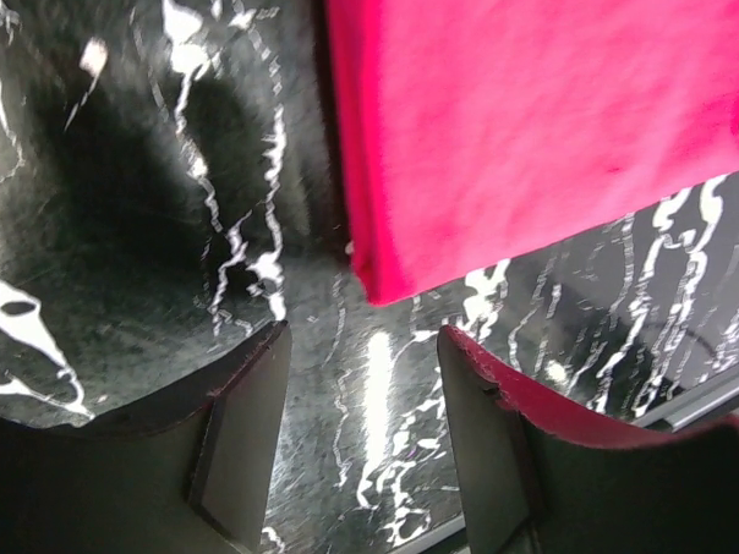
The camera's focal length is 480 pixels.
[request] What distance is the folded crimson-red t-shirt at x=527, y=114 from the camera at in cm?
[reply] Looks like 14.8 centimetres.
[request] As seen in the photo, which lies farther from the camera: the spot at x=244, y=217 or the spot at x=16, y=250?
[reply] Farther: the spot at x=244, y=217
[request] Please report how much more distance separates the camera from the spot at x=715, y=12 than from the spot at x=202, y=18. (Unit: cm)
[reply] 5.3 centimetres behind.
[request] Tell me the distance between the folded crimson-red t-shirt at x=527, y=114 and the spot at x=244, y=217. (Unit: cm)
[reply] 9.3 centimetres or so.
[request] Tell me which of the spot at x=47, y=111 and the spot at x=682, y=369 sits nearer to the lens.
[reply] The nearer one is the spot at x=47, y=111.
[request] Could you estimate how far the spot at x=141, y=191 is from the camera in cm?
[reply] Roughly 12.4 centimetres.
[request] How far is the spot at x=16, y=250 away from the spot at x=715, y=12 in cm?
[reply] It comes to 23.1 centimetres.
[request] Estimate how far the spot at x=202, y=18 lies from the spot at x=47, y=111 in the physical scene. (Unit: cm)
[reply] Straight line: 4.1 centimetres.
